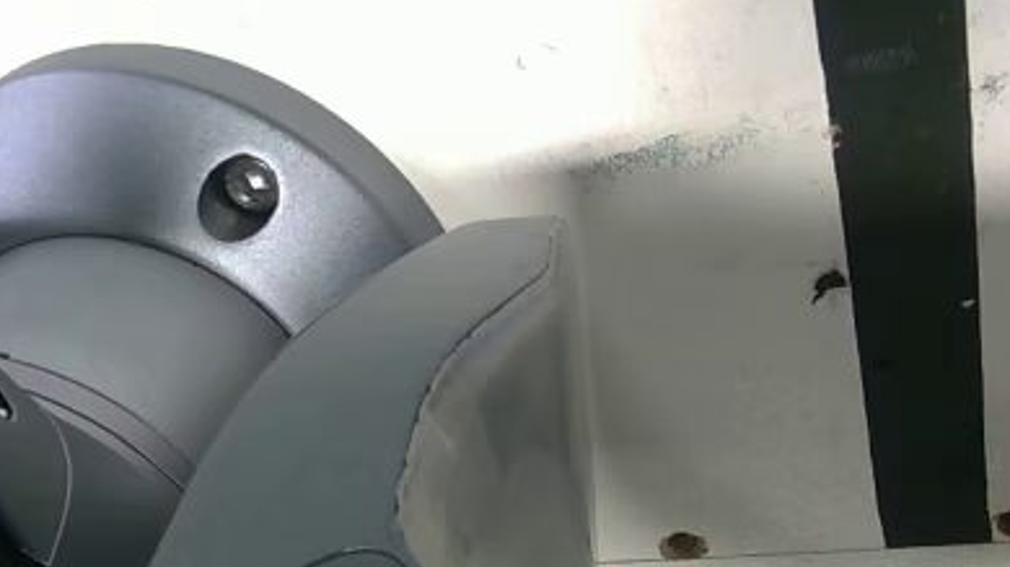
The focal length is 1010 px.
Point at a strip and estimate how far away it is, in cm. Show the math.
Position in the image: (892, 138)
Opposite edges: (831, 124), (970, 113)
Size in the image = √((970 - 831)² + (124 - 113)²) = 139 px
Real size ≈ 2.0 cm
Depth = focal length · real size / size in the image = 1010 · 2.0 / 139 = 14.5 cm
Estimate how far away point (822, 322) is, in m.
0.17
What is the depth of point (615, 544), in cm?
21.2
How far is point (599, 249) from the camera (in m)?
0.17
